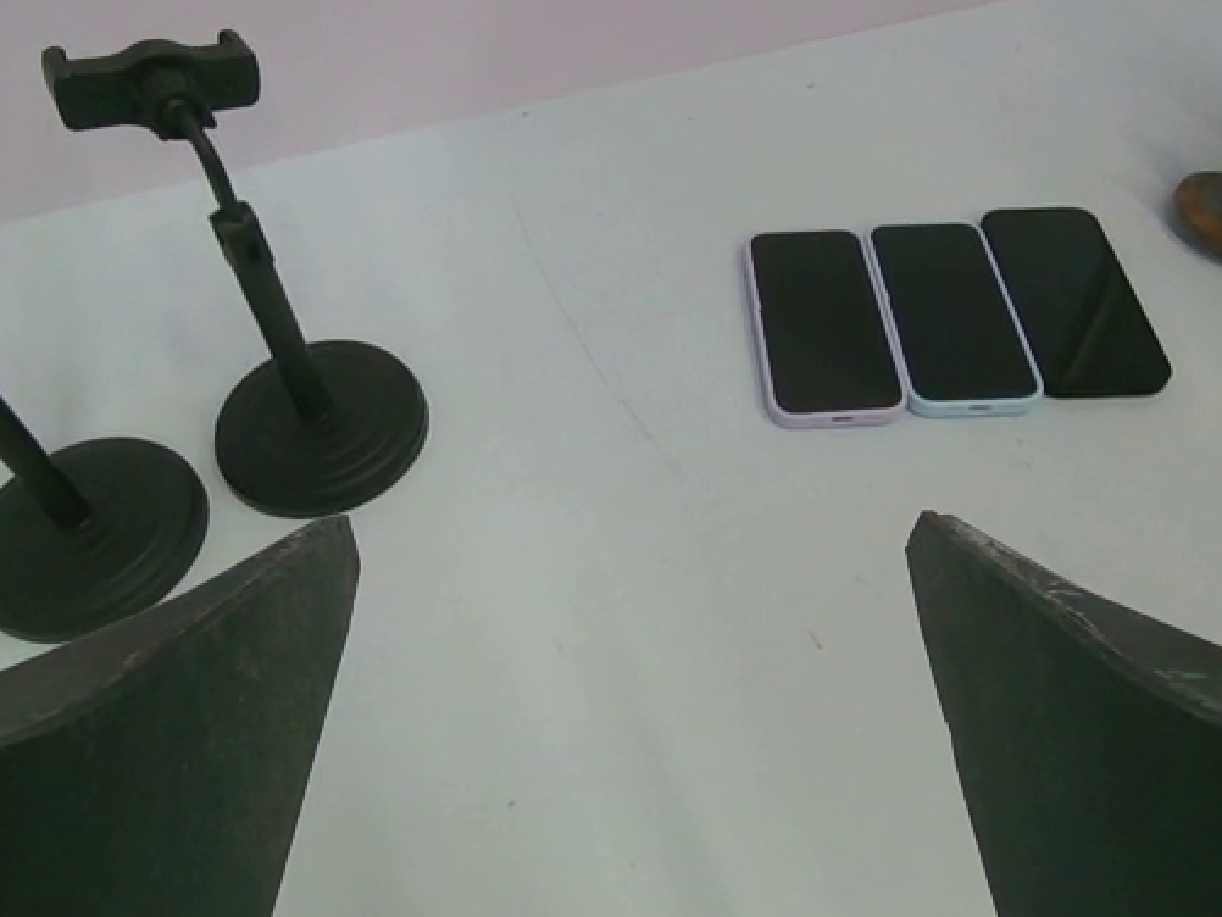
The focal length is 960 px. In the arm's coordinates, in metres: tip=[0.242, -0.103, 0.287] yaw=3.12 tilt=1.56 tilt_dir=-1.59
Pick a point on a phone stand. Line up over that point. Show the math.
Phone stand: at (320, 432)
Spot straight below the gripper: (659, 904)
Gap right in the image ≈ -0.174 m
Gap up in the image ≈ 0.219 m
Image right, in the arm's axes = (cos(yaw), sin(yaw)) = (cos(3.12), sin(3.12)) = (-1.000, 0.022)
Image up, in the arm's axes = (-sin(yaw), cos(yaw)) = (-0.022, -1.000)
Move = gap right · image right + gap up · image up = -0.174 · (-1.000, 0.022) + 0.219 · (-0.022, -1.000) = (0.169, -0.223) m
Target = tip + move = (0.242, -0.103) + (0.169, -0.223) = (0.411, -0.326) m
Distance to move = √(0.169² + (-0.223)²) = 0.280 m
Already lined up (within 0.02 m)? 0.280 ≥ 0.02, so no
